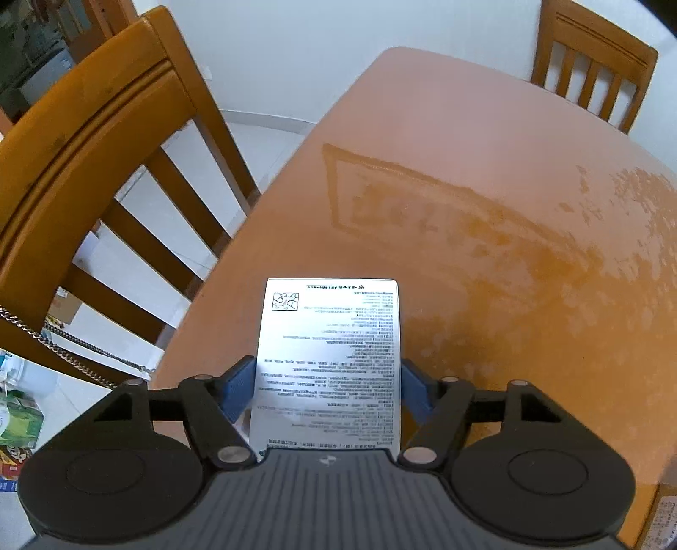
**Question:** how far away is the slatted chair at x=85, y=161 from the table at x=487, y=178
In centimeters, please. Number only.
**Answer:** 37.0

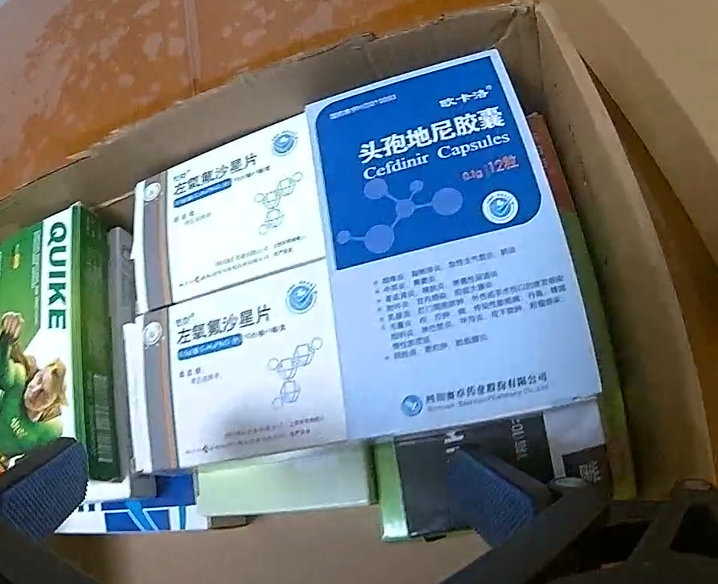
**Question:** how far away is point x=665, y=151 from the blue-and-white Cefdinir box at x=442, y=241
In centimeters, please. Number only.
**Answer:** 14.1

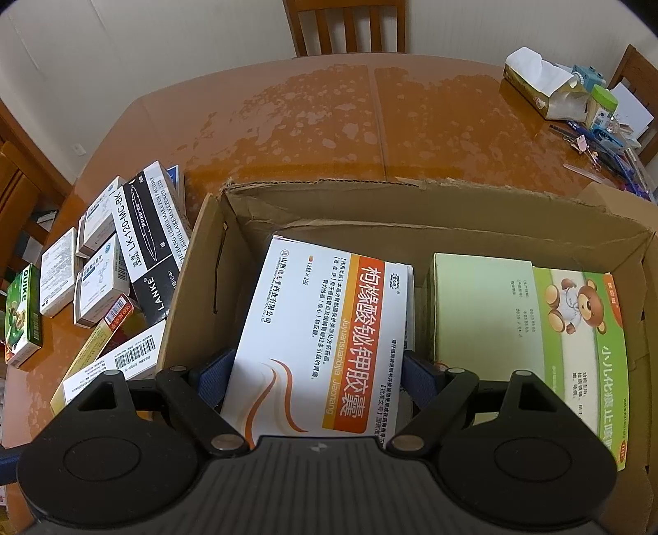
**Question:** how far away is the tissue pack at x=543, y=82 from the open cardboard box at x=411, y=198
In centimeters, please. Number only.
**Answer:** 39.2

